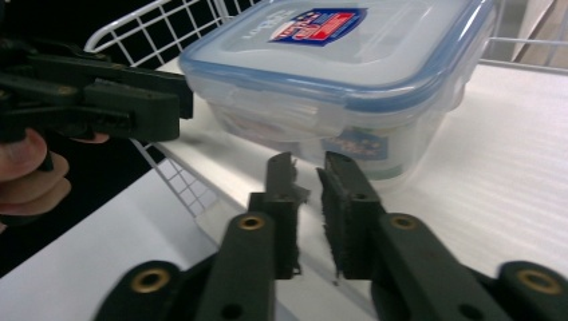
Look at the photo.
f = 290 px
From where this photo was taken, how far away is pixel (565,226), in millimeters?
92 millimeters or so.

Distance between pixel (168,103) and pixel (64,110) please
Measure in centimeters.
Close to 6.0 centimeters.

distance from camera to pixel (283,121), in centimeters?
The depth is 11.7 centimeters.

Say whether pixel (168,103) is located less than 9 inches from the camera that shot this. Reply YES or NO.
YES

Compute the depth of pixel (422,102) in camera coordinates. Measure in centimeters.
8.6 centimeters, roughly.

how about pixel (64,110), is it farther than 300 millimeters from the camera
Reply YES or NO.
NO

